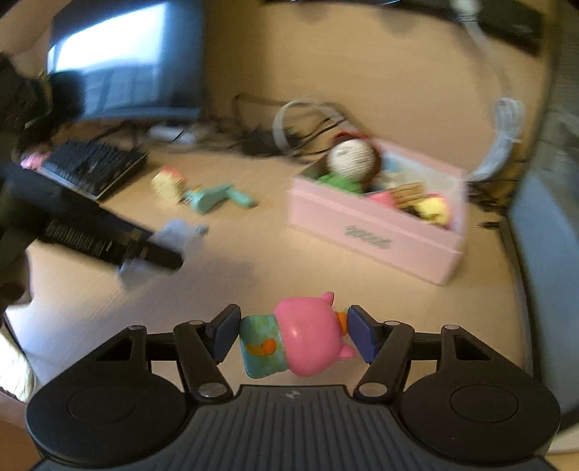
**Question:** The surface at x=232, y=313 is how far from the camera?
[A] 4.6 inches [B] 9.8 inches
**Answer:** A

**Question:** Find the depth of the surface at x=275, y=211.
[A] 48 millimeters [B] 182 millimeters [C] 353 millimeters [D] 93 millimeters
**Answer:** C

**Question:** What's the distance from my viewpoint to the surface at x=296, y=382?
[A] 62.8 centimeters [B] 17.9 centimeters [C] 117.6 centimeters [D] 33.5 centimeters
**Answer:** B

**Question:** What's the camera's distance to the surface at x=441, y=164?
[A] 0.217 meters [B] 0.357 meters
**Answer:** B

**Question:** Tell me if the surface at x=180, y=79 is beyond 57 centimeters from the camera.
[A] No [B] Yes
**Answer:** A

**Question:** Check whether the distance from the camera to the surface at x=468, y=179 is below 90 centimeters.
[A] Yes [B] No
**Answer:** A

